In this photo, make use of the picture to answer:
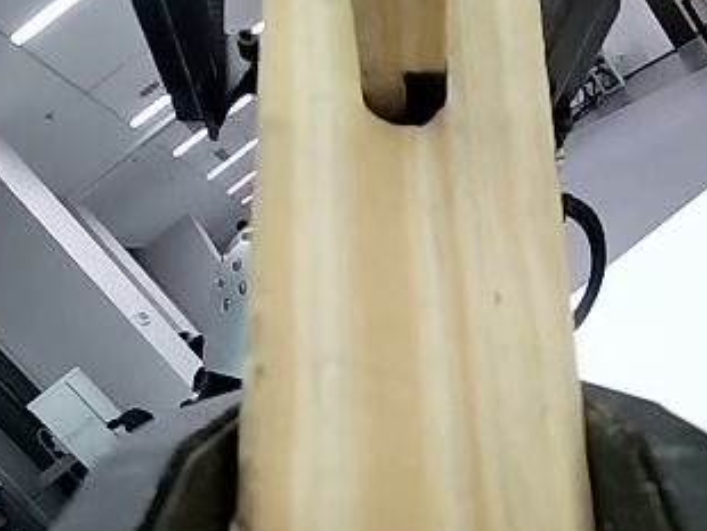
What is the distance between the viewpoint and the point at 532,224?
0.086 metres

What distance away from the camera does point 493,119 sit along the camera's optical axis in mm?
92

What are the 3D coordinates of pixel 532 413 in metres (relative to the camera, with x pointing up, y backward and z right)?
(-0.017, -0.075, 0.020)

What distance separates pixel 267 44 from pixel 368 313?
4.5cm

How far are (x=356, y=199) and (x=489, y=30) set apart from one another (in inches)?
1.30

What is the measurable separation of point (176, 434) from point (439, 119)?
0.166 feet

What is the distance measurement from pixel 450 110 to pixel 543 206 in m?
0.018

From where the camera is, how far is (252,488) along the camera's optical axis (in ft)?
0.242

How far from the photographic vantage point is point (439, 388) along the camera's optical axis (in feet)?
0.253

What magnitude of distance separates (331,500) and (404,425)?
0.011m

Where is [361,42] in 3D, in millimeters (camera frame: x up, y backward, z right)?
(27, -88, 1)

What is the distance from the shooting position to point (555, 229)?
0.087 meters

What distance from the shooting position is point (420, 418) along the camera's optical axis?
75mm

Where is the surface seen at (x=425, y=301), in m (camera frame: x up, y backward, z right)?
(-0.004, -0.082, 0.009)

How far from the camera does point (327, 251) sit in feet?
0.281

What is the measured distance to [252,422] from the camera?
78 mm

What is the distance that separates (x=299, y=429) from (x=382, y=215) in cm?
2.8

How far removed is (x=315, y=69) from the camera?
98mm
